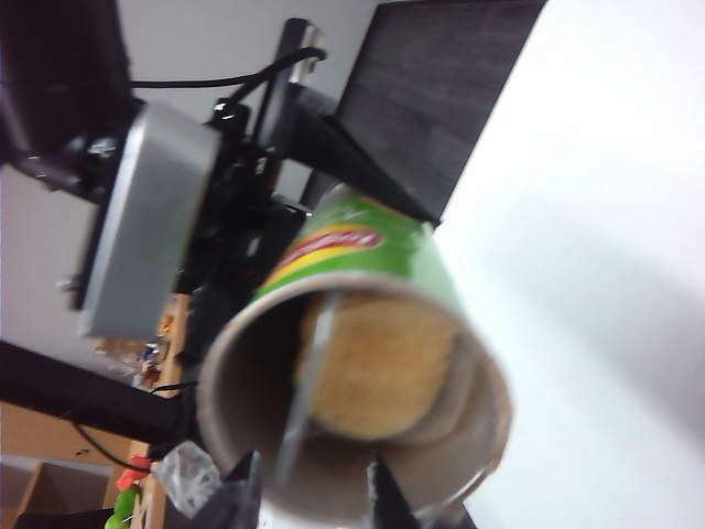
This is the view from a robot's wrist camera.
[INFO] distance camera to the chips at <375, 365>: 0.129 m
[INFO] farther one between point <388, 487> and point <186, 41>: point <186, 41>
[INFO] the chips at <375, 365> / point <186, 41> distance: 2.848 m
